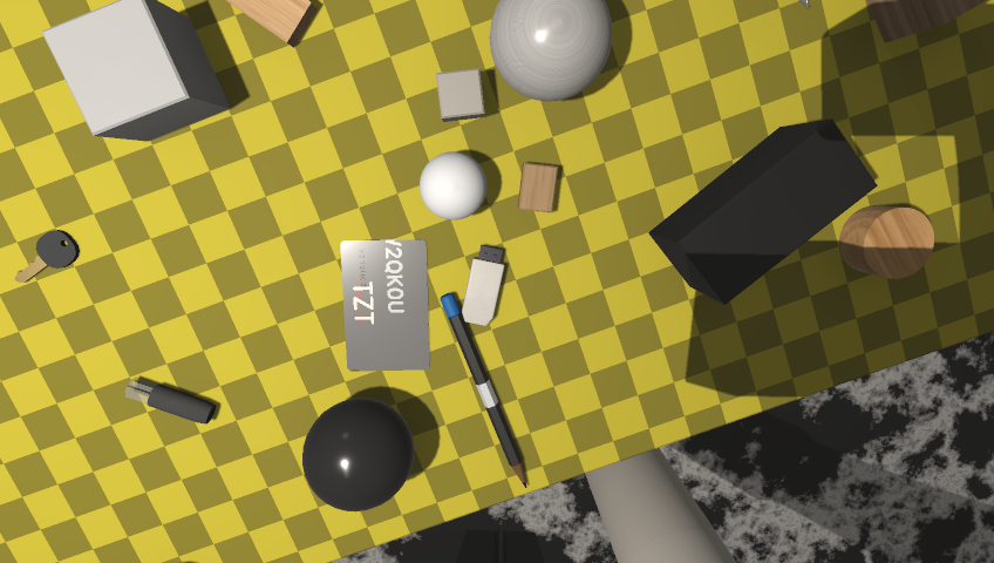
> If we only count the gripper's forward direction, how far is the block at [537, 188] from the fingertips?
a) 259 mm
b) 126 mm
a) 259 mm
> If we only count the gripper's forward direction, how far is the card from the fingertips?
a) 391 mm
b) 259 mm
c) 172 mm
b) 259 mm
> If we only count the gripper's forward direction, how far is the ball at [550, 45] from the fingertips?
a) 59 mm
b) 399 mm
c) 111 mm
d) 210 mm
d) 210 mm
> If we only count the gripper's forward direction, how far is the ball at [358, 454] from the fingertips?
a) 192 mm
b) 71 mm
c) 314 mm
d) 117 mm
a) 192 mm
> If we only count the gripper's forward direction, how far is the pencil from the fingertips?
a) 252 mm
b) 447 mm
a) 252 mm
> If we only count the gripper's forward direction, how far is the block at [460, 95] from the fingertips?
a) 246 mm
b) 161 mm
a) 246 mm
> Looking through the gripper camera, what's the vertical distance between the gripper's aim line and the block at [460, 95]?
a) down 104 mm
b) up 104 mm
b) up 104 mm
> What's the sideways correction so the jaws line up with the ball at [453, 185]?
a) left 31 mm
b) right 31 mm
a) left 31 mm
